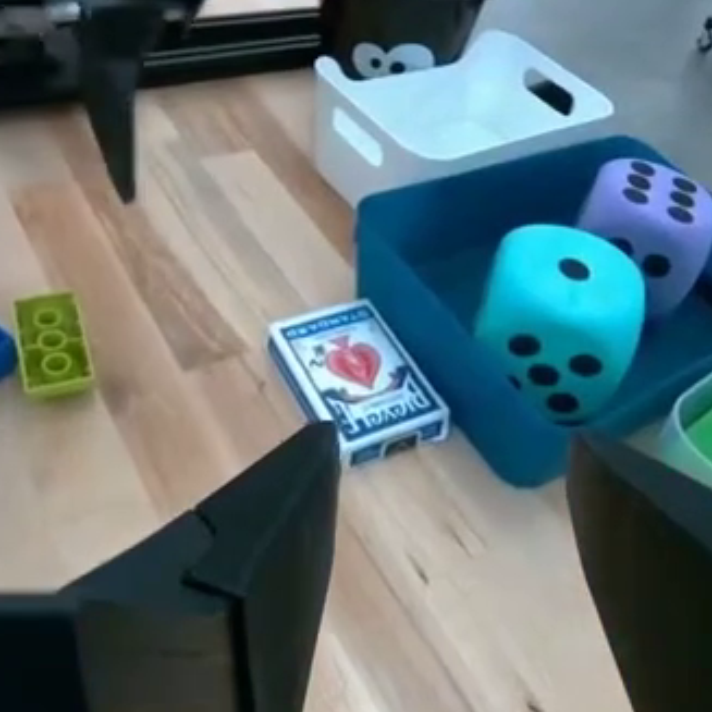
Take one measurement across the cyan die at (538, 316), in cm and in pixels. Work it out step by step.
Real size ≈ 8.0 cm
Edge pixels: (484, 300), (637, 346)
Size in pixels = √((637 − 484)² + (346 − 300)²) = 160 px
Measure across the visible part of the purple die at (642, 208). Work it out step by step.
Real size ≈ 9.5 cm
Edge pixels: (607, 162), (696, 280)
Size in pixels = √((696 − 607)² + (280 − 162)²) = 148 px
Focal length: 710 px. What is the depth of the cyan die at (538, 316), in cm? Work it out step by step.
Depth = focal length × real size / size in pixels = 710 × 8.0 / 160 = 35.5 cm
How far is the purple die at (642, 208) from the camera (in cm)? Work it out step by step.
Depth = focal length × real size / size in pixels = 710 × 9.5 / 148 = 45.6 cm
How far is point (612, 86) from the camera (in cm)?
276.7
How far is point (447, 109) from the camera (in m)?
0.592
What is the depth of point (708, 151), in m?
2.561
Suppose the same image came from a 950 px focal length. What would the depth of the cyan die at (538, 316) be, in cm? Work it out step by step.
Depth = focal length × real size / size in pixels = 950 × 8.0 / 160 = 47.5 cm
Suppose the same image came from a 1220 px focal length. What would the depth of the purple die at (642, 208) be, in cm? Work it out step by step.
Depth = focal length × real size / size in pixels = 1220 × 9.5 / 148 = 78.3 cm
